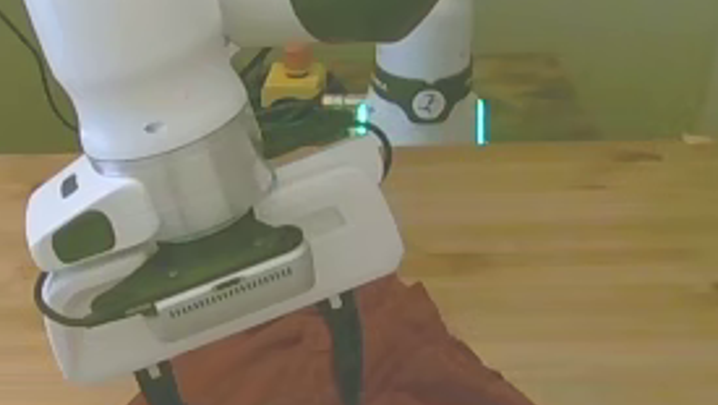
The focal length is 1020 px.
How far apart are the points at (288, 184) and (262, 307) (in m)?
0.073
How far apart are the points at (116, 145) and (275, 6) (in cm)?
10.4
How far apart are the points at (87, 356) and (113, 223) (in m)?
0.089
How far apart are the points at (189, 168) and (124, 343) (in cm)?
11.8
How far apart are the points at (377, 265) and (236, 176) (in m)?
0.109
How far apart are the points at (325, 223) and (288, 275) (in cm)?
3.5
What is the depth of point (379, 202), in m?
0.549
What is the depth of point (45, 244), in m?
0.503
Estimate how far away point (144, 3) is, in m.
0.452
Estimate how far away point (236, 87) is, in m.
0.503
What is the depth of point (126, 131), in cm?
48.2
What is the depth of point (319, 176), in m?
0.535
